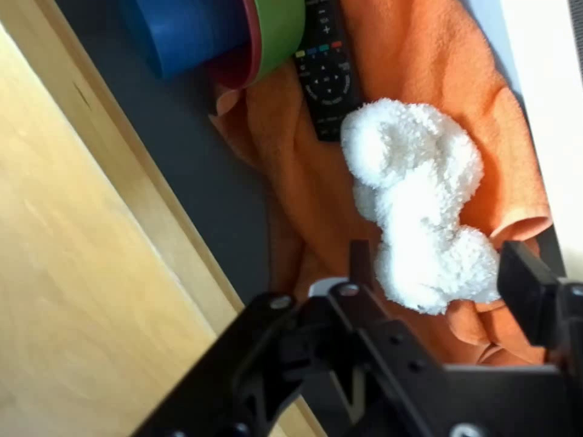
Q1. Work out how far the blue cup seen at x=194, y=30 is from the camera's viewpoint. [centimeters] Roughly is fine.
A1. about 30 centimeters

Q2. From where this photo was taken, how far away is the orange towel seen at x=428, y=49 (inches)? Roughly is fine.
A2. about 14 inches

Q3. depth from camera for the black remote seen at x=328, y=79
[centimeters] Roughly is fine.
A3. about 36 centimeters

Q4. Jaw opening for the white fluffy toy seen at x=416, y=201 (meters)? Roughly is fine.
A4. about 0.09 meters

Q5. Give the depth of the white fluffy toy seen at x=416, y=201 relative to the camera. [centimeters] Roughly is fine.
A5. about 33 centimeters

